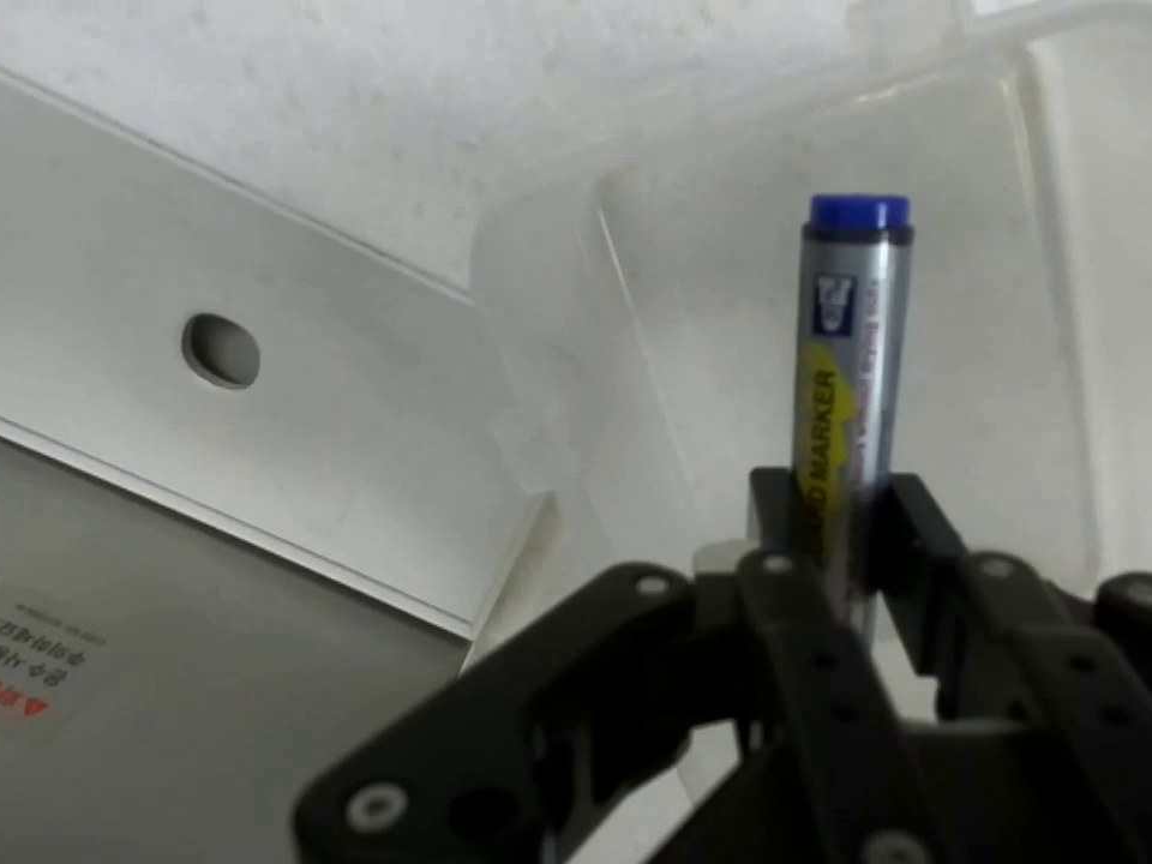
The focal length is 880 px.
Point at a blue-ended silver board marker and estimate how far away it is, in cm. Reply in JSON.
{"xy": [855, 250], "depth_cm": 14.1}
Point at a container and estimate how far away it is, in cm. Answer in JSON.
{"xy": [1037, 115], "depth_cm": 19.8}
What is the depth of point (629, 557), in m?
0.259
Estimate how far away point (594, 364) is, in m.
0.233
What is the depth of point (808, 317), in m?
0.149
